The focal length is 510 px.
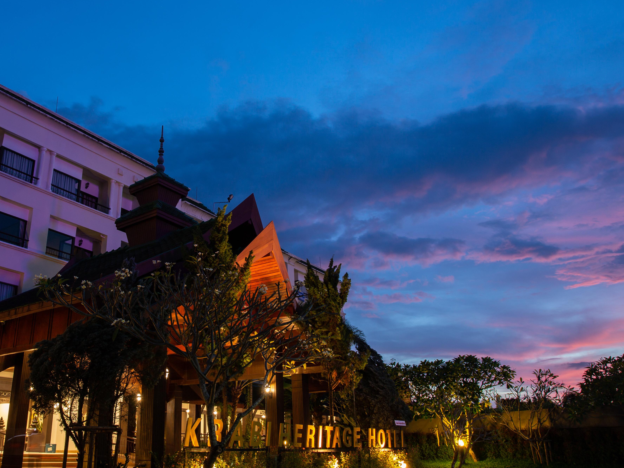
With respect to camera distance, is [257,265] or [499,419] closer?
[257,265]

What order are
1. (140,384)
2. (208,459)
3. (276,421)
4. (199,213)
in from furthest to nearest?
(199,213), (276,421), (140,384), (208,459)

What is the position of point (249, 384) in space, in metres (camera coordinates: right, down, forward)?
(-1.99, 4.73, 15.98)

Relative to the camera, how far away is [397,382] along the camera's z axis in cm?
2746

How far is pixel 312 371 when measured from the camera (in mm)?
16986

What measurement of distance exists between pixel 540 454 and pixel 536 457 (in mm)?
227

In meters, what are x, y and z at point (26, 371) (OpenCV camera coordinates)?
(-9.95, 4.80, 16.65)

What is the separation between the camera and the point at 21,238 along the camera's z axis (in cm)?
2884

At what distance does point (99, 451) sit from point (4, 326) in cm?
720

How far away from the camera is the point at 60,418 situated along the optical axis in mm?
9964

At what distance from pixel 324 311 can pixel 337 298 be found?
1.42 metres

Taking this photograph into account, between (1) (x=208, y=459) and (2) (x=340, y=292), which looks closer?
(1) (x=208, y=459)

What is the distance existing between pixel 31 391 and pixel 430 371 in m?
20.6

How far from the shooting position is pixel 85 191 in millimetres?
34067

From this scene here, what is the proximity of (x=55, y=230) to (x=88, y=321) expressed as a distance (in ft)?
76.9

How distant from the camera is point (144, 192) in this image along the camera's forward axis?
21107 mm

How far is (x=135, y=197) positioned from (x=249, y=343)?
2051cm

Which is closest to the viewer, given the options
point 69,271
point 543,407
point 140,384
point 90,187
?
point 140,384

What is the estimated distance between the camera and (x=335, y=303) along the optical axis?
17277 millimetres

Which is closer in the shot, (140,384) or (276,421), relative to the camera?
(140,384)

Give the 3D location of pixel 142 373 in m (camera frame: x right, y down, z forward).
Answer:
(-3.65, 3.00, 10.60)

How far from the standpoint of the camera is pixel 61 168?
3235 centimetres

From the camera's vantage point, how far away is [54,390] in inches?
384
